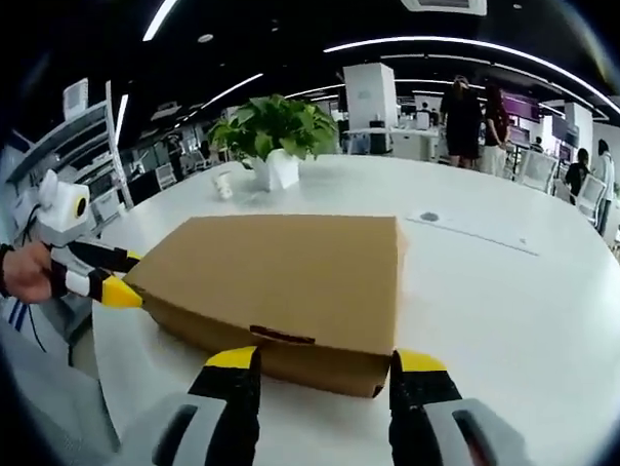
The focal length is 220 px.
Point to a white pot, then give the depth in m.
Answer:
[281,172], 0.641 m

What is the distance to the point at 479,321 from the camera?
0.17 m

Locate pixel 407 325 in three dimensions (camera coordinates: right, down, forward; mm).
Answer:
(100, 95, 193)

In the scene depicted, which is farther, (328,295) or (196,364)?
(196,364)

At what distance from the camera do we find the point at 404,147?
2673 mm

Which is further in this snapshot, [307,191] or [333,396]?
[307,191]

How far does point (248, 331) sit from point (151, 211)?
39.28 inches

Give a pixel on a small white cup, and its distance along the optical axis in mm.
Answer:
[223, 185], 667 mm

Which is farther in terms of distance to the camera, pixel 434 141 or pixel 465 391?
pixel 434 141

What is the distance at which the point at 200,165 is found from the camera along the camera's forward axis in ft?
15.78

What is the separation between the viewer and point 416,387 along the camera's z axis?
0.06m

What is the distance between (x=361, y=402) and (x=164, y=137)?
6515mm

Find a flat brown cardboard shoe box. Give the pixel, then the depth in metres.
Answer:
(285, 273), 0.156 metres

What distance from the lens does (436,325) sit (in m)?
0.18

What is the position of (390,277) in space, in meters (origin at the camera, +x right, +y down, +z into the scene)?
(0.054, 0.029, 0.134)

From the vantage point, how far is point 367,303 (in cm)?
11.9

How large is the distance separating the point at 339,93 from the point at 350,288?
5.89 meters

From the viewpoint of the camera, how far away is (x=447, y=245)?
29.7 centimetres

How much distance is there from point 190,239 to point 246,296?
146 mm

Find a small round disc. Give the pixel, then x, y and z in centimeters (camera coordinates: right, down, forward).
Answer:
(429, 218), at (23.6, -3.3, 38.2)

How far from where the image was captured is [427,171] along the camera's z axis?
0.68 m
